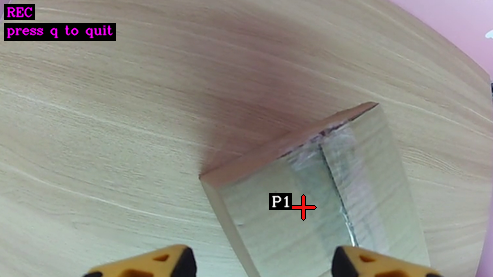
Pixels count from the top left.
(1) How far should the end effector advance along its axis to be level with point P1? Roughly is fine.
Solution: 6 centimeters.
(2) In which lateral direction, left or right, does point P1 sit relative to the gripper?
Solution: Right.
